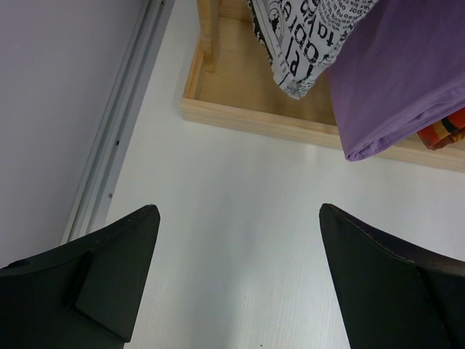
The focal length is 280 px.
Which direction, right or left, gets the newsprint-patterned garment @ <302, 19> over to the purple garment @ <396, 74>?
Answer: right
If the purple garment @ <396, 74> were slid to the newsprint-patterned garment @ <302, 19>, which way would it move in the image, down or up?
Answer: up
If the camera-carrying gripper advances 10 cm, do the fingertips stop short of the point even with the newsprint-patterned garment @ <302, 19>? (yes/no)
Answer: yes
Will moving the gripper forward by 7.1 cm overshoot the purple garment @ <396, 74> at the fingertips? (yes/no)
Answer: no
